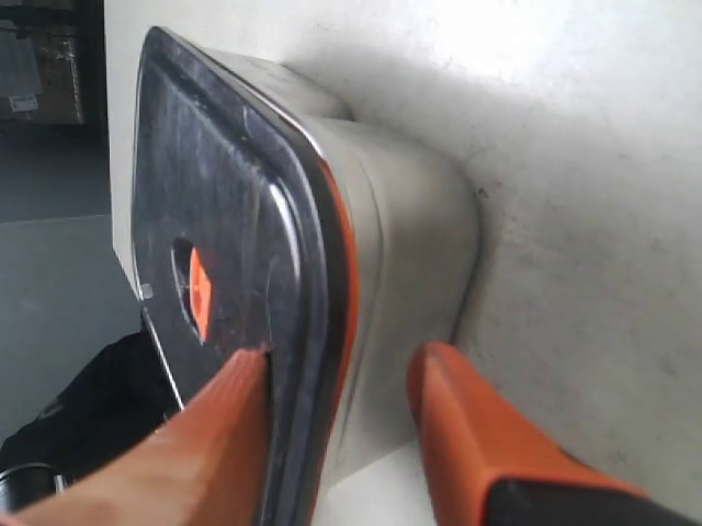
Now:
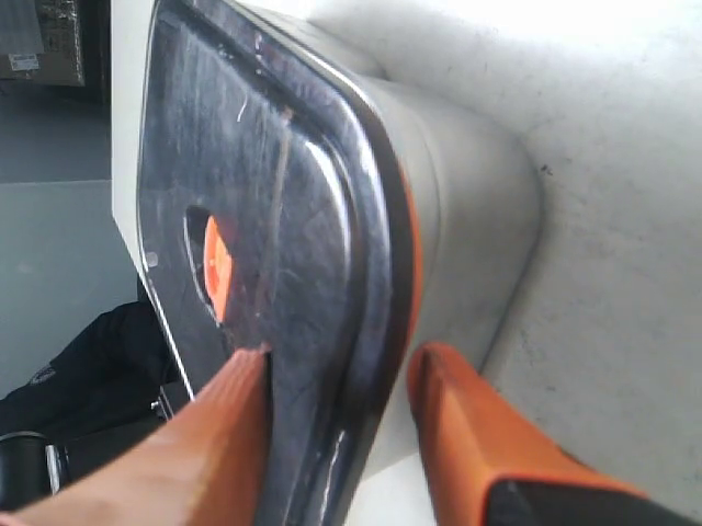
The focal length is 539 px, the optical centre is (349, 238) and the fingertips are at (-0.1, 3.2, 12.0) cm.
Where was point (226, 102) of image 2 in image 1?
[201, 146]
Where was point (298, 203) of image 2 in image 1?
[259, 233]
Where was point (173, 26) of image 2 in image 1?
[157, 77]
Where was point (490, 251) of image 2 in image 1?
[432, 265]
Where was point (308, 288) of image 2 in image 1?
[269, 306]
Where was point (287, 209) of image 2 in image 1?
[251, 239]
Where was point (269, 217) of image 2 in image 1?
[238, 246]
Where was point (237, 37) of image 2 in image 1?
[208, 90]
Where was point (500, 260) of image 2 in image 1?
[443, 273]
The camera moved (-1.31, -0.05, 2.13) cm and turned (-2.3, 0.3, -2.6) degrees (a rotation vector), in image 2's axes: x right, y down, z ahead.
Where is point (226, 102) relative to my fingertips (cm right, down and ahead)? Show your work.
Match in image 1: (201, 146)
Lens distortion: small
Corrected for the turn = (201, 146) rotated by (2.3, -0.3, 2.6) degrees = (202, 117)
Disparity in x = 202 - 226 = -24 px
Pixels from centre = 202 - 349 = -147 px
Depth = (focal length × move right - pixels from centre × move ahead) / disparity = (539 × (-1.31) - (-147) × 2.13) / (-24) = (-706.09 - (-313.11)) / (-24) = -392.98 / (-24) = 16.4 cm
Right of the camera = (x - centre x) × depth / focal length = (226 - 349) × 16.4 / 539 = -3.7 cm
Down from the camera = (y - centre y) × depth / focal length = (102 - 238) × 16.4 / 539 = -4.1 cm
From the fingertips = (right, down, depth) - fingertips = (-3.7, -4.1, 16.4) - (-0.1, 3.2, 12.0) = (-3.6, -7.3, 4.4) cm
Between the fingers? no
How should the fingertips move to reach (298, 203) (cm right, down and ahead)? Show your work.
Match in image 1: (259, 233)
Lens distortion: small
Corrected for the turn = (259, 233) rotated by (2.3, -0.3, 2.6) degrees = (257, 207)
Disparity in x = 257 - 298 = -41 px
Pixels from centre = 257 - 349 = -92 px
Depth = (focal length × move right - pixels from centre × move ahead) / disparity = (539 × (-1.31) - (-92) × 2.13) / (-41) = (-706.09 - (-195.96)) / (-41) = -510.13 / (-41) = 12.4 cm
Right of the camera = (x - centre x) × depth / focal length = (298 - 349) × 12.4 / 539 = -1.2 cm
Down from the camera = (y - centre y) × depth / focal length = (203 - 238) × 12.4 / 539 = -0.8 cm
From the fingertips = (right, down, depth) - fingertips = (-1.2, -0.8, 12.4) - (-0.1, 3.2, 12.0) = (-1.1, -4.0, 0.4) cm
Between the fingers? no
